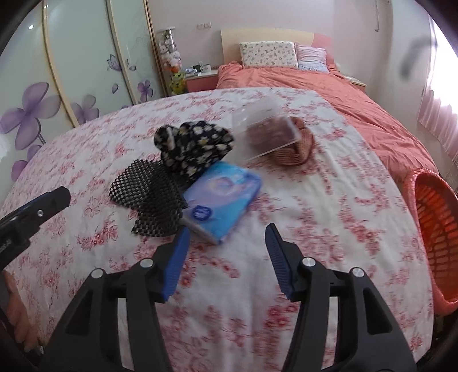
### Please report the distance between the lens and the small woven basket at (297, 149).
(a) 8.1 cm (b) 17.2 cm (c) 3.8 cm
b

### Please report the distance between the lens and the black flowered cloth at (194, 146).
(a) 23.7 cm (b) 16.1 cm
b

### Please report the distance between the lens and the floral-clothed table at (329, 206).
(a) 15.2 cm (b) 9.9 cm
a

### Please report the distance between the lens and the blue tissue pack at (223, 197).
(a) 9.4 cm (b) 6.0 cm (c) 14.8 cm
c

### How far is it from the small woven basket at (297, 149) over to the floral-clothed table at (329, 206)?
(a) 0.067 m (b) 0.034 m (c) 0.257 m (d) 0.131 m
a

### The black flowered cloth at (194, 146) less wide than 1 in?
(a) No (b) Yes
a

